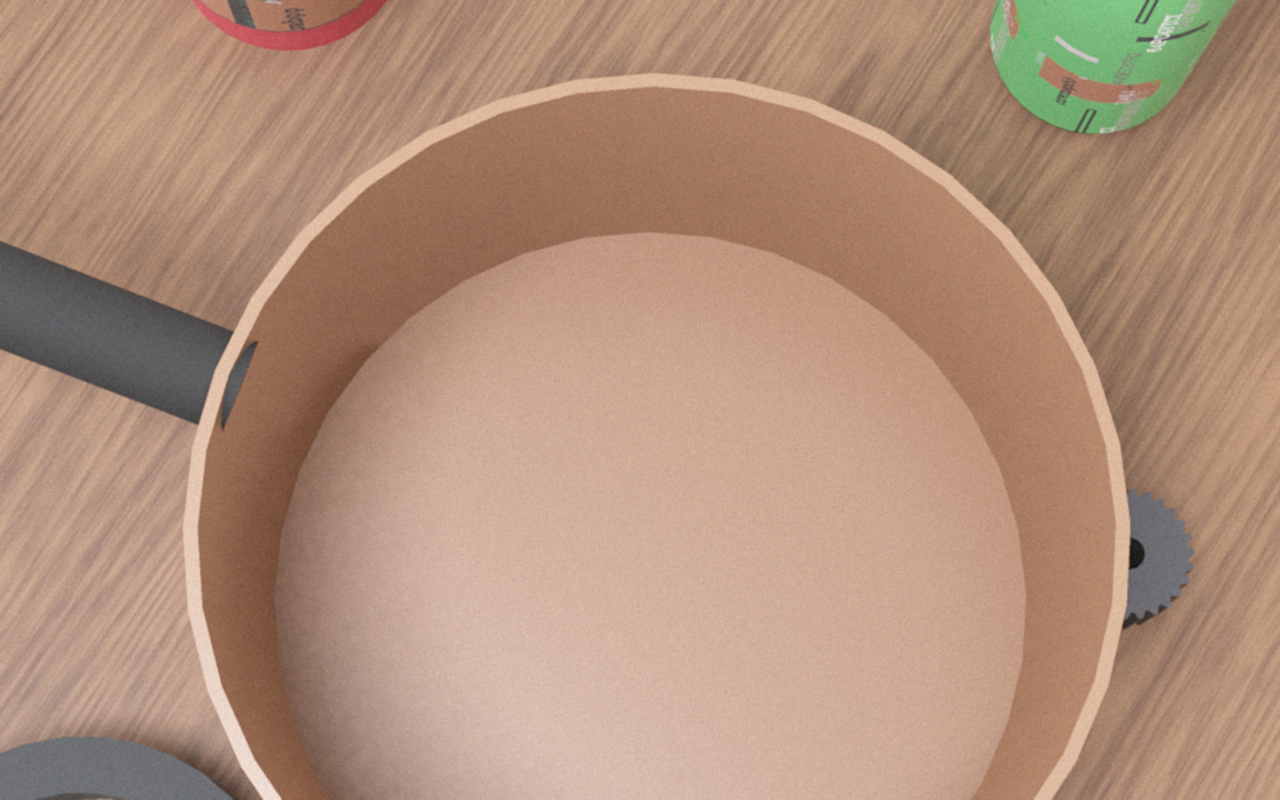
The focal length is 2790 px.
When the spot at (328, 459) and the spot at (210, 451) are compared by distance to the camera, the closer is the spot at (210, 451).
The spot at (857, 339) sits 71.1 cm from the camera.
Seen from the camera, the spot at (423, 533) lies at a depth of 70.0 cm.
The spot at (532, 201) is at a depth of 67.4 cm.
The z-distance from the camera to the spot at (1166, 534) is 68.4 cm.
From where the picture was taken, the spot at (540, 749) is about 68.9 cm away.
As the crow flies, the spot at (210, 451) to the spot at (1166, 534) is 23.9 cm.
